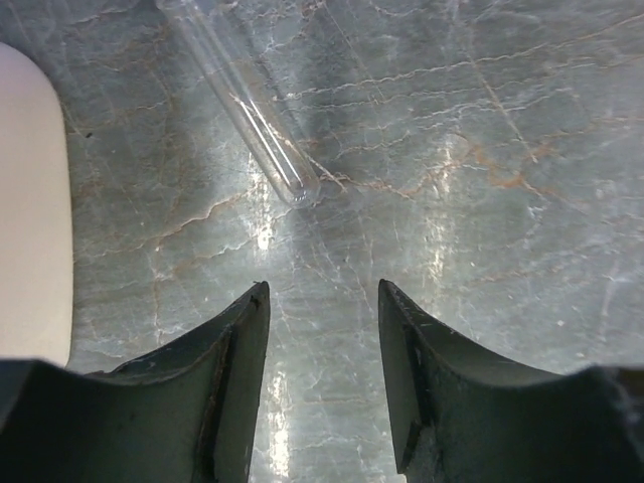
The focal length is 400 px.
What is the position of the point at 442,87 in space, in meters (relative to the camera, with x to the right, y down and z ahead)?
(0.050, -0.068, 0.172)

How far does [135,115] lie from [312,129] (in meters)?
0.082

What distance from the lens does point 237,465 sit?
0.320 feet

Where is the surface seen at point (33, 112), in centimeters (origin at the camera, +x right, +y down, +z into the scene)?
(-12.2, -5.4, 16.1)

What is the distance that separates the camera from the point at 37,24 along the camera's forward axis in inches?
6.60

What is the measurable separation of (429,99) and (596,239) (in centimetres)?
11.1

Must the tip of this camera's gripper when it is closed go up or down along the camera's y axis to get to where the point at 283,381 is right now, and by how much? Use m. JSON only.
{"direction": "down", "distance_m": 0.063}

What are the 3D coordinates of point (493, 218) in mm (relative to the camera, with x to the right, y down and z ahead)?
(81, -12, 193)

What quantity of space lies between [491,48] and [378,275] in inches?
4.54

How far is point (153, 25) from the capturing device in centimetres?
16.6

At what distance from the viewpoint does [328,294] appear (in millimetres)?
211

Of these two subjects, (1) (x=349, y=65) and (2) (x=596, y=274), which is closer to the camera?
(1) (x=349, y=65)

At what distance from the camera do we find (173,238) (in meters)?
0.202

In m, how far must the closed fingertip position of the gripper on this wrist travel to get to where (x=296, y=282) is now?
0.062

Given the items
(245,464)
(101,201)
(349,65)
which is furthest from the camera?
(101,201)

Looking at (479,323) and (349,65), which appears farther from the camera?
(479,323)

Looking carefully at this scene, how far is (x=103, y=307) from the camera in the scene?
21.9cm

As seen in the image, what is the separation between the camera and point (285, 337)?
22.2 centimetres

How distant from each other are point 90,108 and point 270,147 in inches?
3.33

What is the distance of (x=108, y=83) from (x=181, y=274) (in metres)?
0.097

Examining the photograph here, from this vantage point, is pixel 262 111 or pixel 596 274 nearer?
pixel 262 111

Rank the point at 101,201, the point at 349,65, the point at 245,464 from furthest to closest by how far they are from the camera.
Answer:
the point at 101,201 > the point at 349,65 > the point at 245,464

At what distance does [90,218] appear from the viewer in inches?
7.86

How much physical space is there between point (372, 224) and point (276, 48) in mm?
91

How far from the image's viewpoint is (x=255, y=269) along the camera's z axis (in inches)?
8.15

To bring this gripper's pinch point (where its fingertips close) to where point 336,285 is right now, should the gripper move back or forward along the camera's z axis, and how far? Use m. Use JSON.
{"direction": "forward", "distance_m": 0.060}

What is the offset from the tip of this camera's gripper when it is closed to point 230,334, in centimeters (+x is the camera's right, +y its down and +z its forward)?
(-2.1, 0.3, -5.4)
